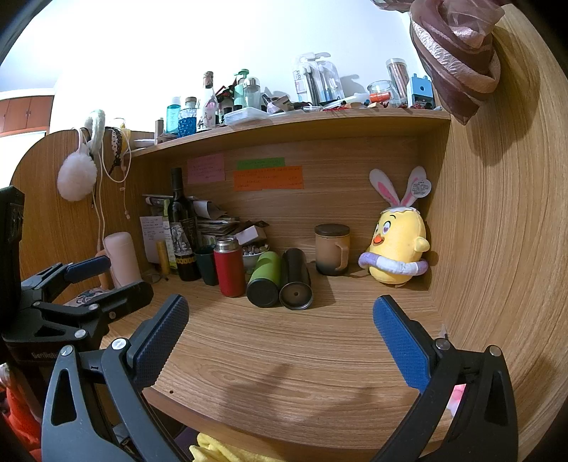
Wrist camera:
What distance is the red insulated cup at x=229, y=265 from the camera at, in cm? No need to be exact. The red insulated cup at x=229, y=265 sits about 44 centimeters away.
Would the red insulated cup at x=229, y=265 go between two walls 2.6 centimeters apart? No.
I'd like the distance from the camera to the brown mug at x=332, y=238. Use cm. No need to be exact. The depth is 50 centimeters.
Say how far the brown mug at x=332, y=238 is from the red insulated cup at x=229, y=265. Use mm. About 239 millimeters, straight-line.
